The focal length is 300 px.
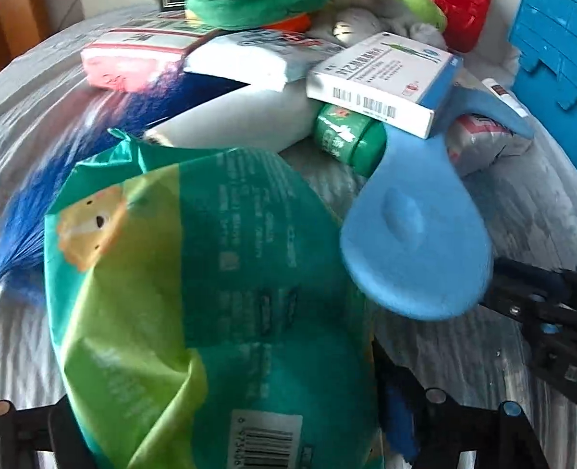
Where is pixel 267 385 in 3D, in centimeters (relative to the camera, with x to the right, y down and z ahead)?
(-0.4, 3.5, 6.3)

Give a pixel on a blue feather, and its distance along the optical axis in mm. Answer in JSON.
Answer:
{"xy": [29, 231], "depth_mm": 101}

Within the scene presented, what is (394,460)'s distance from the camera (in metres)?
0.10

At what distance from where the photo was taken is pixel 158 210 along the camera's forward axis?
62mm

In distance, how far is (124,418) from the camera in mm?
47

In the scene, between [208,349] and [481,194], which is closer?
[208,349]

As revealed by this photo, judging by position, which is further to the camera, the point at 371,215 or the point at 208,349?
the point at 371,215

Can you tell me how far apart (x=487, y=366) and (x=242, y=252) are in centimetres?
15.1

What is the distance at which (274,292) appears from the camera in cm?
7.2

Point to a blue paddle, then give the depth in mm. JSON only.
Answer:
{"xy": [414, 250], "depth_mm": 84}

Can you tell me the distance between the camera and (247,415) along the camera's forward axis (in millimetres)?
59

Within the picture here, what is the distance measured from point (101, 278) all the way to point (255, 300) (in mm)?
36

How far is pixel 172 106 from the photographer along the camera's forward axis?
14.9 cm

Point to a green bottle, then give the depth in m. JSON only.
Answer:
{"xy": [346, 135], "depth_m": 0.160}

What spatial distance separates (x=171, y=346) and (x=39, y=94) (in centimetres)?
31.6

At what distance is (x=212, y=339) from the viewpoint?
0.06 meters

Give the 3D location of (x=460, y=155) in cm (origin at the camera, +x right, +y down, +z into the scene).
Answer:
(11.4, -5.2, 16.5)

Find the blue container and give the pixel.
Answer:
[567,77]

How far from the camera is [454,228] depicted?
91mm

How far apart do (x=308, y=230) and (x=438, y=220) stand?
4.8cm

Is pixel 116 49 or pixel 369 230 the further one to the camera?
pixel 116 49
